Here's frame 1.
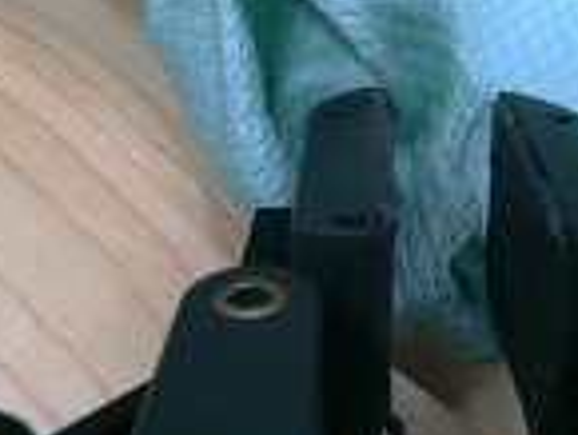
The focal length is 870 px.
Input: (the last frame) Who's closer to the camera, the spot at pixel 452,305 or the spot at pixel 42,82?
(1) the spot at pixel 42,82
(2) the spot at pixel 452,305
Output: (2)
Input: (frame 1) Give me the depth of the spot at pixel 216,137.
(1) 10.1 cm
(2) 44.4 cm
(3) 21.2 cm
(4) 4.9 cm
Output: (1)
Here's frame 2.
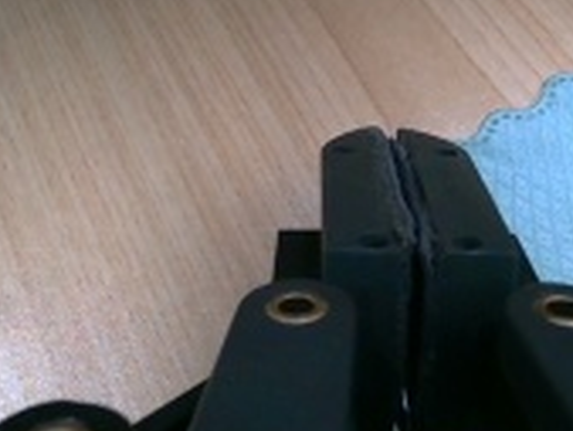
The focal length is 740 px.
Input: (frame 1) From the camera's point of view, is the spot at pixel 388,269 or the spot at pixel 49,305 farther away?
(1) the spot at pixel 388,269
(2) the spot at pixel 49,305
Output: (2)
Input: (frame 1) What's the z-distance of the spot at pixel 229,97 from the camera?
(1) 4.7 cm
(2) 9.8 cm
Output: (2)
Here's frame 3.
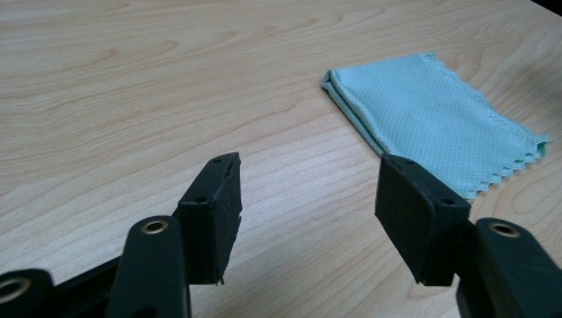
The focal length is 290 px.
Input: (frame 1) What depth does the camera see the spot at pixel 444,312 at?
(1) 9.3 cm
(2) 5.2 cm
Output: (1)
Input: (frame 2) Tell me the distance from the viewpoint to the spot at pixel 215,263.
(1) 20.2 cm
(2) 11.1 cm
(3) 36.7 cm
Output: (2)
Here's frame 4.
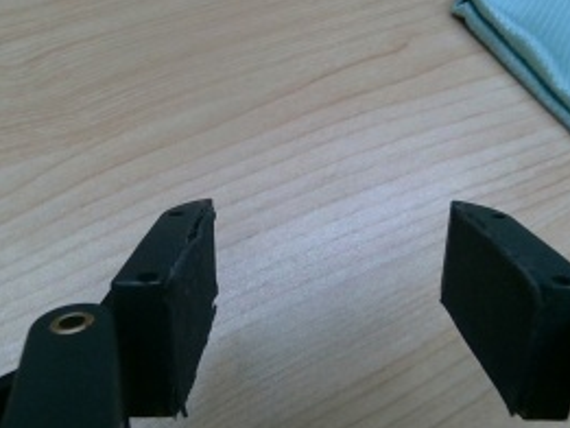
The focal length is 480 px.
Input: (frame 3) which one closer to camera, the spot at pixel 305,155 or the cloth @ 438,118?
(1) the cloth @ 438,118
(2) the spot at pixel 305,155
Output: (2)
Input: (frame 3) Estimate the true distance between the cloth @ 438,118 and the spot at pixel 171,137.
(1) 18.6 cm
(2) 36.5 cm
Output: (1)
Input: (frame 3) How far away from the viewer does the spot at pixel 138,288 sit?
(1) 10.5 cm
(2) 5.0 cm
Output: (2)
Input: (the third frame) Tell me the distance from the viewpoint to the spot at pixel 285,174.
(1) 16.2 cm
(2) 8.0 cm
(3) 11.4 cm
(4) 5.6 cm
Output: (1)
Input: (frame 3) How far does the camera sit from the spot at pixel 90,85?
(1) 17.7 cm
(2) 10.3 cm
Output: (1)
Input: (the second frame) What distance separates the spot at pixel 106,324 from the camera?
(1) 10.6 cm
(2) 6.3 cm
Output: (1)
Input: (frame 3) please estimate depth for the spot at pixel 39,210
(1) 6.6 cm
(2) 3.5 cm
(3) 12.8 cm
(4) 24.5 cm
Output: (3)
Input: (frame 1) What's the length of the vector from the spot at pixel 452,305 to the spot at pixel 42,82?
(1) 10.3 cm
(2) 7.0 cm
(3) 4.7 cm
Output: (2)
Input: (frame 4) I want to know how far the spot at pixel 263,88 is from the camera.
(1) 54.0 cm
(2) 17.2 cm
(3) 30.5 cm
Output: (2)
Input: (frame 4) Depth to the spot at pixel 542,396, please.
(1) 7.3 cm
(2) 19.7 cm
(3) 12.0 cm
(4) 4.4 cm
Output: (1)
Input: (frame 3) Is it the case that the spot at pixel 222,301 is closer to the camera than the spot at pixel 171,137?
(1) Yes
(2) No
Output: (1)
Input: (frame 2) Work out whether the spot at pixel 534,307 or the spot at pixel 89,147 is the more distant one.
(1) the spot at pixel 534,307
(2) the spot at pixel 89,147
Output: (2)
